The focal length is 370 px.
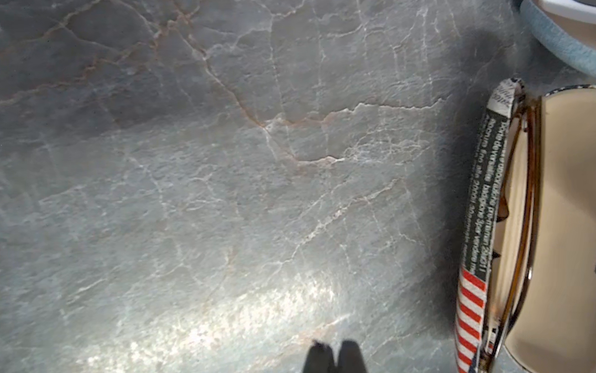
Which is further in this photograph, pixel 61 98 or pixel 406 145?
pixel 406 145

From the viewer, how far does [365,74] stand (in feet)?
0.556

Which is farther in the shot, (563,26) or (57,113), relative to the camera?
(563,26)

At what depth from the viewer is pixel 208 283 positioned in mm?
165

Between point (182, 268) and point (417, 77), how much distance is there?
0.137 m

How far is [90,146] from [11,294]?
5.4 centimetres

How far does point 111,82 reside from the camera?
13.3 cm

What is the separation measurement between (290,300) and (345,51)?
4.40 inches

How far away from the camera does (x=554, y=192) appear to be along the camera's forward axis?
6.89 inches

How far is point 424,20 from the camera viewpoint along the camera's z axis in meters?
0.175

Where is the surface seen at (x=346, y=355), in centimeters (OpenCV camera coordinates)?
(1.2, 3.7, 9.0)

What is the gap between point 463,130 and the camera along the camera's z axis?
20.1 centimetres

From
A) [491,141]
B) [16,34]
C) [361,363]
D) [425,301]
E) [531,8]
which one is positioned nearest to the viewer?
[361,363]

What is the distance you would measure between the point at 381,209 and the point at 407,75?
2.55 inches

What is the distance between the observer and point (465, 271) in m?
0.181

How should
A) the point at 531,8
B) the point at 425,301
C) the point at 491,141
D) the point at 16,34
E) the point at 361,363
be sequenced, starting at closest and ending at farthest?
the point at 361,363, the point at 16,34, the point at 491,141, the point at 531,8, the point at 425,301

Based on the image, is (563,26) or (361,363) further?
(563,26)

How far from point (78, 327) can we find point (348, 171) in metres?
0.123

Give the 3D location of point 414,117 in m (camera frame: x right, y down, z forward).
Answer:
(0.061, -0.034, 0.186)

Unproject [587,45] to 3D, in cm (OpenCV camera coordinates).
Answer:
(13.7, -6.2, 16.2)

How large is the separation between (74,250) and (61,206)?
0.053 feet

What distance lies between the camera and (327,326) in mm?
196

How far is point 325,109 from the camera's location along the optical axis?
16.6 centimetres
